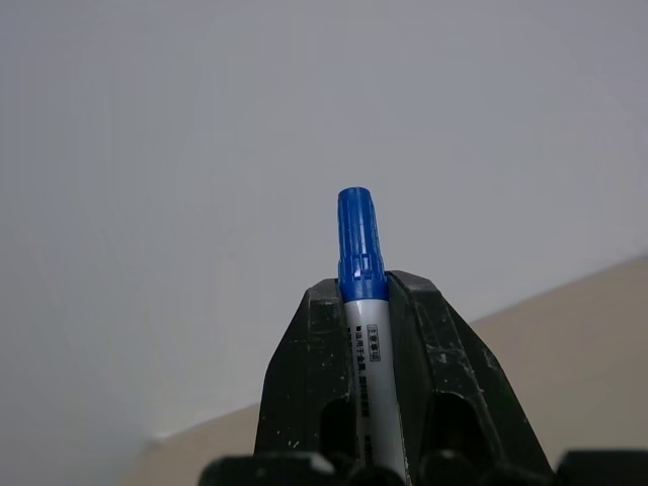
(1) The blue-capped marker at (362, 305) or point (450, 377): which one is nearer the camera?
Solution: point (450, 377)
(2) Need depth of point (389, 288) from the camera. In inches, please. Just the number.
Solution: 3.7
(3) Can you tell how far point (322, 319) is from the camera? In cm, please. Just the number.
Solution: 7.4
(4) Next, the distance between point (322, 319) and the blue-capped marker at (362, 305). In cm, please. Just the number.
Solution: 2.0
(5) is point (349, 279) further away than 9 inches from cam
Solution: no
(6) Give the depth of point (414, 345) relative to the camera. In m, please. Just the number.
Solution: 0.069
